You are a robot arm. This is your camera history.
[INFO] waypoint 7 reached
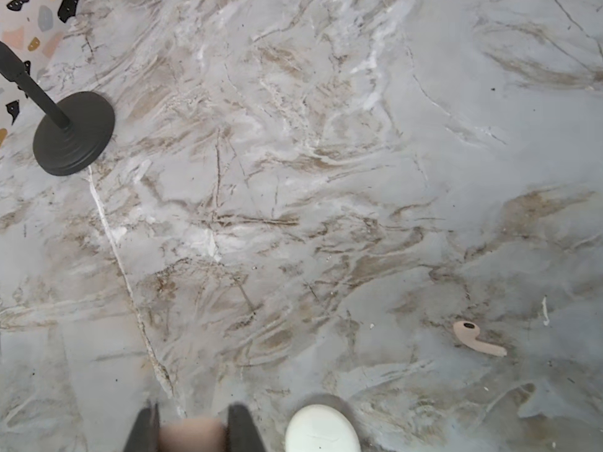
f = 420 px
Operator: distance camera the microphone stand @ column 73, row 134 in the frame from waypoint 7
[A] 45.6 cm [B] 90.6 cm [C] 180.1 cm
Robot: [A] 45.6 cm
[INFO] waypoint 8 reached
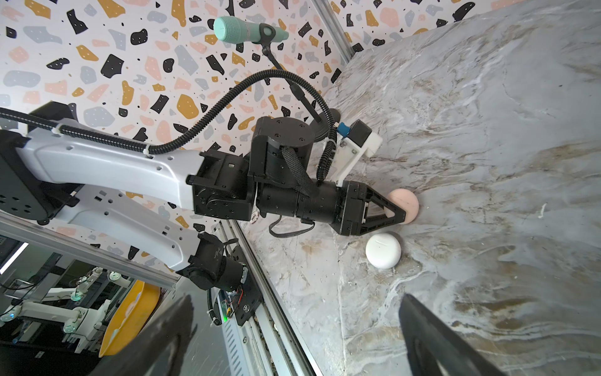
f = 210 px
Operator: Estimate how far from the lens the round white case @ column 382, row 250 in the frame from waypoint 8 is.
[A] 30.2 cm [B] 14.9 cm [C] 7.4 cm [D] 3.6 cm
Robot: [A] 30.2 cm
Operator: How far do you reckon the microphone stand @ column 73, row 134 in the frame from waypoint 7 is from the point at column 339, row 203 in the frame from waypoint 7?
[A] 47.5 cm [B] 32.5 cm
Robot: [B] 32.5 cm
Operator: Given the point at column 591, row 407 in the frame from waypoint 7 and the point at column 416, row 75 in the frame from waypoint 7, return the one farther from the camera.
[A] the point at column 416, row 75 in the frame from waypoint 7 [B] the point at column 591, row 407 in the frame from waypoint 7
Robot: [A] the point at column 416, row 75 in the frame from waypoint 7
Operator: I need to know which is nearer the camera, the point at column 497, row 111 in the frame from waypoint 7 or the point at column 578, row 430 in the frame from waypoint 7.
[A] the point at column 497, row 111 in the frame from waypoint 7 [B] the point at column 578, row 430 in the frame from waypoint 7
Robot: [B] the point at column 578, row 430 in the frame from waypoint 7
